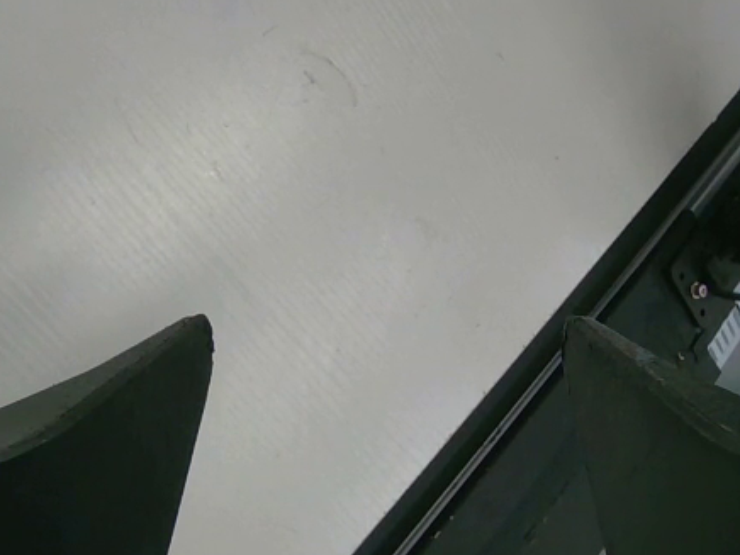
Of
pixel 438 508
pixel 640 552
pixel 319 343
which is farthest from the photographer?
pixel 438 508

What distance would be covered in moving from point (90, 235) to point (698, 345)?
469 mm

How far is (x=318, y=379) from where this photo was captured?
39.1 centimetres

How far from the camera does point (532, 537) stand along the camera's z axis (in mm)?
466

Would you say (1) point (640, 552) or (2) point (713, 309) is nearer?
(1) point (640, 552)

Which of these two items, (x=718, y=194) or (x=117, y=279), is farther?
(x=718, y=194)

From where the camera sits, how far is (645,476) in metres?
0.102

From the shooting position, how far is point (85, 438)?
9.2cm

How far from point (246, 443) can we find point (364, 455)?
75 millimetres

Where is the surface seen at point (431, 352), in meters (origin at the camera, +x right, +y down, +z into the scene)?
(0.040, 0.047, 0.427)

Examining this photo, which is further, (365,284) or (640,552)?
(365,284)

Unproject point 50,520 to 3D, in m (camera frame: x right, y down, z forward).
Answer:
(-0.039, 0.030, 0.083)

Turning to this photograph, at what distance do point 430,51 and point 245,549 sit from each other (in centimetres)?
31.5

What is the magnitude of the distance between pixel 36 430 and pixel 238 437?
0.293m

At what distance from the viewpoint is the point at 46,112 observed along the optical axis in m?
0.320

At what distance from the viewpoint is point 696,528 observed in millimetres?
85

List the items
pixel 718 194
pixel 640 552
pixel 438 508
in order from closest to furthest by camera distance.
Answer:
pixel 640 552
pixel 438 508
pixel 718 194

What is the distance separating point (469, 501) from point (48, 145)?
0.329m

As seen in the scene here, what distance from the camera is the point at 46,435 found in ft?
0.278

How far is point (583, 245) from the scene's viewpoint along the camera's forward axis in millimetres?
485

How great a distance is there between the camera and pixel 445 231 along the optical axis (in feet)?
1.403

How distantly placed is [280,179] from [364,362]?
0.393 feet

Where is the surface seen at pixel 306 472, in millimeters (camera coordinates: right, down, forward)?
(-37, 113, 390)
